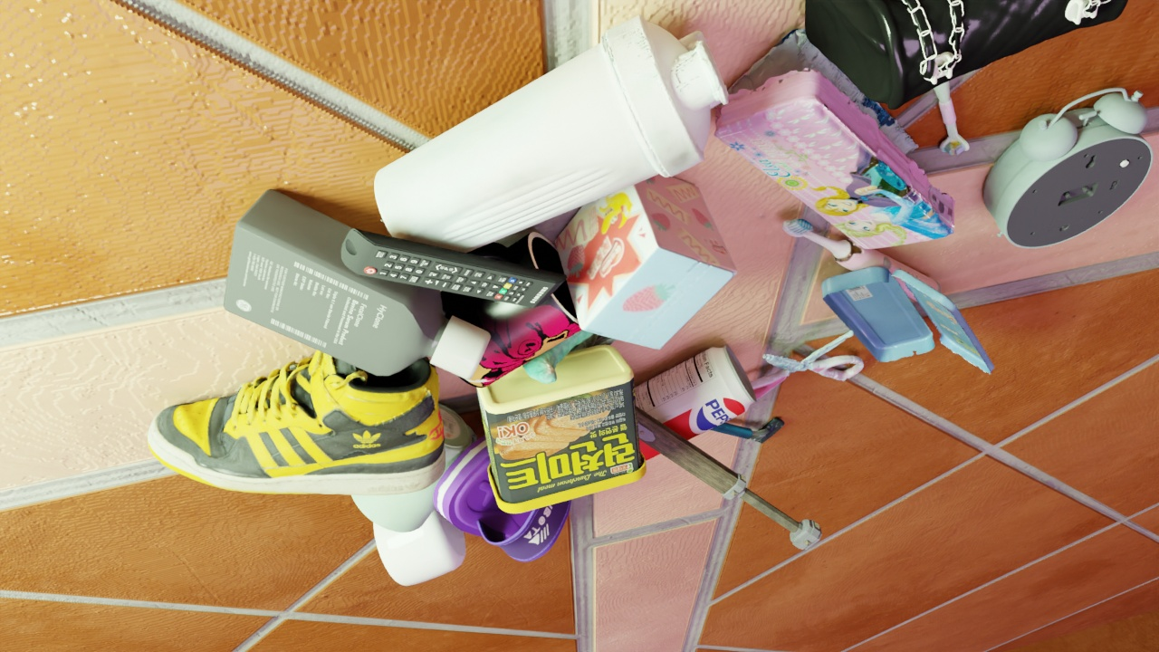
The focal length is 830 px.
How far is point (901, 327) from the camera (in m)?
0.763
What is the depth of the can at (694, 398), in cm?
81.5
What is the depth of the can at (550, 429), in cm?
69.7
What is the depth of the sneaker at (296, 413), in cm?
65.9
